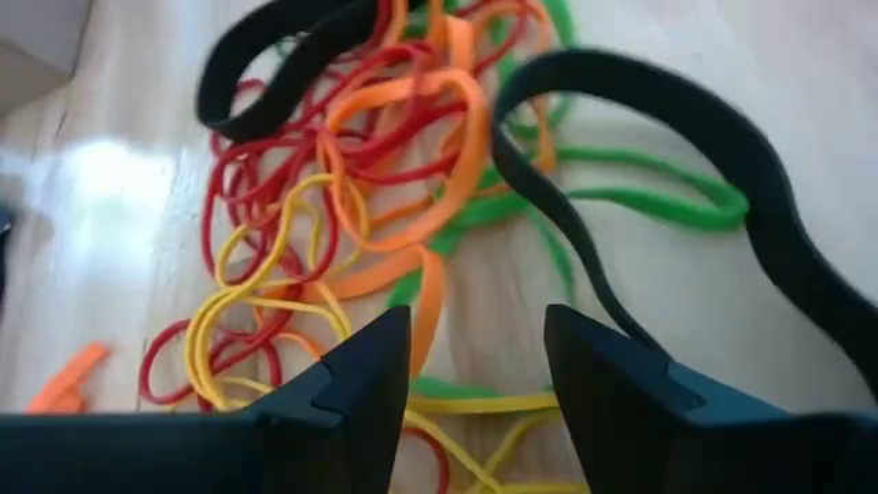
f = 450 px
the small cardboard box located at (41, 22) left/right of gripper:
left
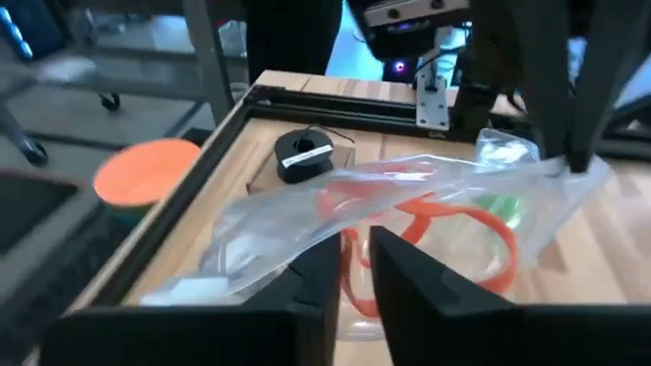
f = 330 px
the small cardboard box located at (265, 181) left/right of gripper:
left
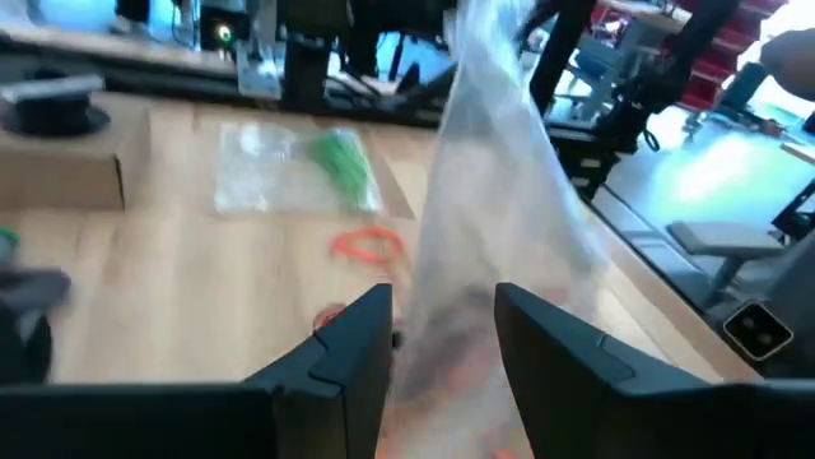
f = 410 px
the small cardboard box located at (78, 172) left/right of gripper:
left
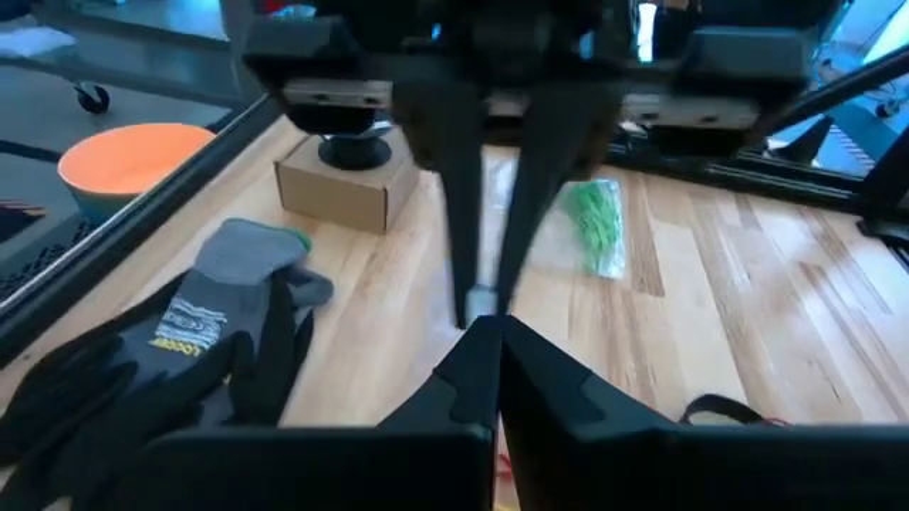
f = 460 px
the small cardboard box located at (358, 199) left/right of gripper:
left
